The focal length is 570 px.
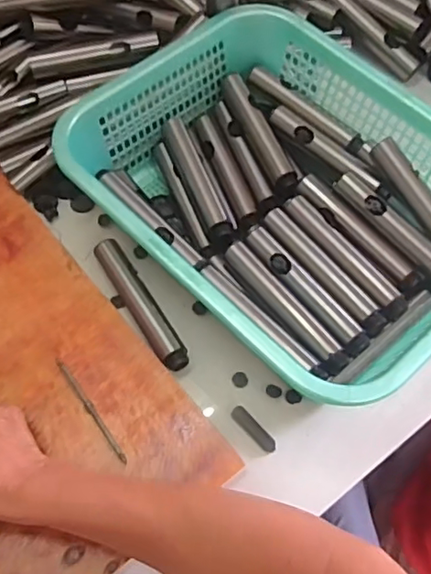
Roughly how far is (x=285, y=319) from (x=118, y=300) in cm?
16.6

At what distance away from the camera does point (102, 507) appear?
37.7 cm

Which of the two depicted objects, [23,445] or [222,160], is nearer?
[23,445]

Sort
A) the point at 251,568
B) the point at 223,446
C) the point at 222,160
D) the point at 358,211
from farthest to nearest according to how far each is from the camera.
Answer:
1. the point at 222,160
2. the point at 358,211
3. the point at 223,446
4. the point at 251,568

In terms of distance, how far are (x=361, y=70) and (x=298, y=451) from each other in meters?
0.378

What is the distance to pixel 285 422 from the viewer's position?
50.6cm

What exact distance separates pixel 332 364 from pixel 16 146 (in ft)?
1.387

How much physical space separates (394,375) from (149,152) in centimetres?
36.5

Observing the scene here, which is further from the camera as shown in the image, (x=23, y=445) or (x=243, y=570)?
(x=23, y=445)

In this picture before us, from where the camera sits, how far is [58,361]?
1.693 feet

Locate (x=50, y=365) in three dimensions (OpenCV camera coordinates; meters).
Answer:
(-0.149, 0.074, 0.514)

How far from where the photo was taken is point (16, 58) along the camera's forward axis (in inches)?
26.56

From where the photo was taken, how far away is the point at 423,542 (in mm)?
783

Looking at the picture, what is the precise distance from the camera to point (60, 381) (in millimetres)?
508

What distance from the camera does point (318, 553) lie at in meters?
0.335

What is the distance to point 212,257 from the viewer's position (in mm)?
566

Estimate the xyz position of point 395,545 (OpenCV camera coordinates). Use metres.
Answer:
(0.278, 0.399, 0.836)

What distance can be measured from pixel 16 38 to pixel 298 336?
1.575ft

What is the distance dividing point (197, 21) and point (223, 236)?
0.802 feet

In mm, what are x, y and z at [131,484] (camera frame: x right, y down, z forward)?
(-58, 138, 381)

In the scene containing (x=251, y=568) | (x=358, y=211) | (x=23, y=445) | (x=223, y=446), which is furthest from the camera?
(x=358, y=211)

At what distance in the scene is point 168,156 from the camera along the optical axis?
2.039ft

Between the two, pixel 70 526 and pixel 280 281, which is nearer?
pixel 70 526
